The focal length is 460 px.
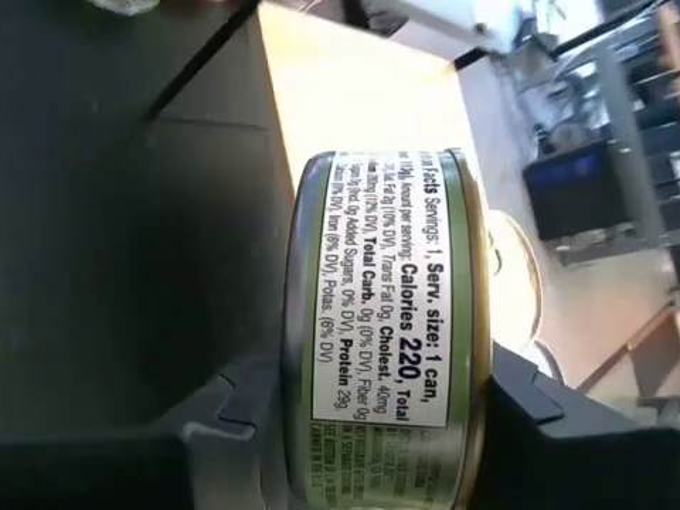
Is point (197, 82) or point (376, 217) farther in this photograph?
point (197, 82)

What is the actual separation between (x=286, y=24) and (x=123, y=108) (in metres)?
0.159

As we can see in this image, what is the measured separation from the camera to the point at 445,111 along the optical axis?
13.83 inches

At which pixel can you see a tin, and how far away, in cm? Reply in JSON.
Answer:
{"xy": [383, 326], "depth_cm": 7.4}

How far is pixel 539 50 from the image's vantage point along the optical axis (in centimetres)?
322.3

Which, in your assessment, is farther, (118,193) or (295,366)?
(118,193)

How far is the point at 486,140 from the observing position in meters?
2.554

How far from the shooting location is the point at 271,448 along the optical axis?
0.067 meters

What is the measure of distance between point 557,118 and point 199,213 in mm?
3229

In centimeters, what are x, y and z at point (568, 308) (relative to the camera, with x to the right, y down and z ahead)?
(138.3, 32.2, 281.4)

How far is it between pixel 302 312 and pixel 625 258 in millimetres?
4262

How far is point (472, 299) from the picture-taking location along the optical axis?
0.245ft

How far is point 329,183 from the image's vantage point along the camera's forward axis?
0.086 meters

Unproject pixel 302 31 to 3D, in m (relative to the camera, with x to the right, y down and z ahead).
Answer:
(-0.022, -0.129, 0.265)

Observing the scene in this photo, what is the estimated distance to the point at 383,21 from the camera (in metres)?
0.553

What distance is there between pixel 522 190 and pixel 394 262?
2.876m

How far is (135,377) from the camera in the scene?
309mm

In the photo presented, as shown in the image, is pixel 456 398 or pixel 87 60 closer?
pixel 456 398
